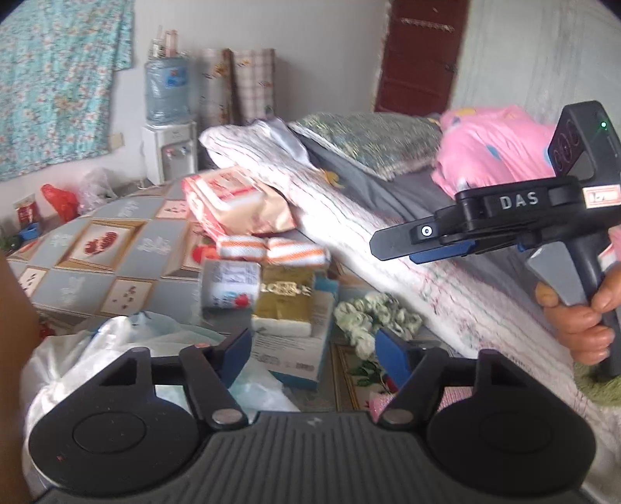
1. Which of the two, the pink wipes pack at (233, 201) or the surface at (326, 29), is further from the camera? Answer in JSON.
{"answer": "surface at (326, 29)"}
2. Which of the two, the surface at (149, 146) or the surface at (346, 344), is further from the camera? Answer in JSON.
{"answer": "surface at (149, 146)"}
3. Which of the two, the surface at (248, 288) or the surface at (106, 263), is further from the camera? Answer in JSON.
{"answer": "surface at (106, 263)"}
4. Which of the two, the surface at (539, 112) or the patterned bench at (97, 279), is further from the camera? Answer in JSON.
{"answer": "surface at (539, 112)"}
